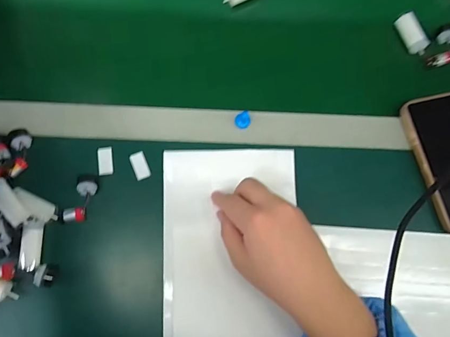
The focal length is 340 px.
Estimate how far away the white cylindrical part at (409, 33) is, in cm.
43.3
